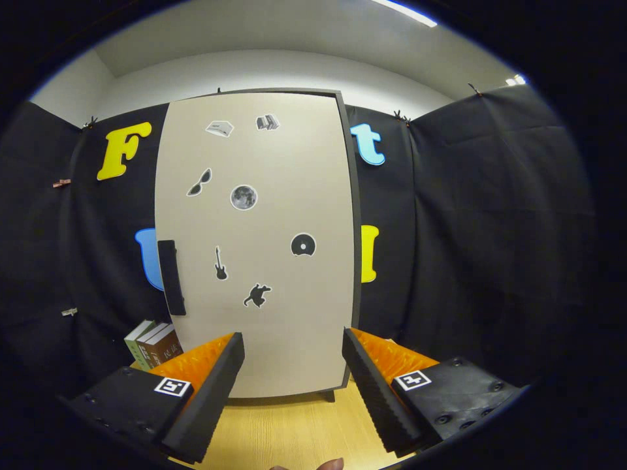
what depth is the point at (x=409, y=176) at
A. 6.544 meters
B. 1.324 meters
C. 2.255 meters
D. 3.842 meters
B
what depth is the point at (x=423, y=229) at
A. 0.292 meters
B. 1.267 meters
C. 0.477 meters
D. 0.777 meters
B
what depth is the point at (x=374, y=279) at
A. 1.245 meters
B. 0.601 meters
A
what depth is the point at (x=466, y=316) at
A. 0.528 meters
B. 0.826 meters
B
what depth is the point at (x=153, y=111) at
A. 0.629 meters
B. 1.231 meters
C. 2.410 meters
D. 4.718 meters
A
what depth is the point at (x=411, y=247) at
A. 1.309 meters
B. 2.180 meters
A
